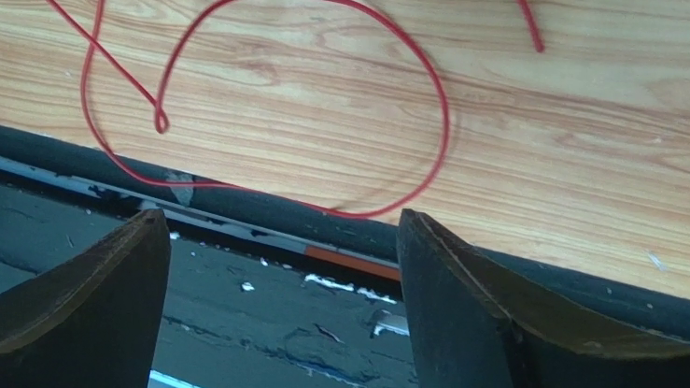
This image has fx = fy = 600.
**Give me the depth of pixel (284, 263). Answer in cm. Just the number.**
27.5

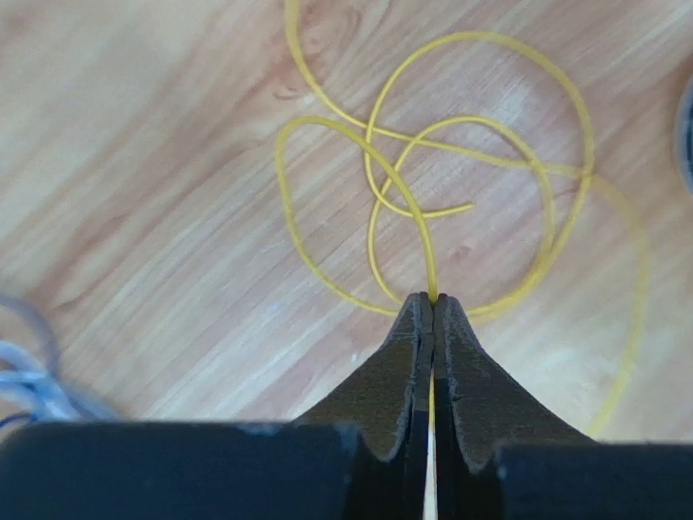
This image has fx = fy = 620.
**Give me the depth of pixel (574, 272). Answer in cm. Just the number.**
26.0

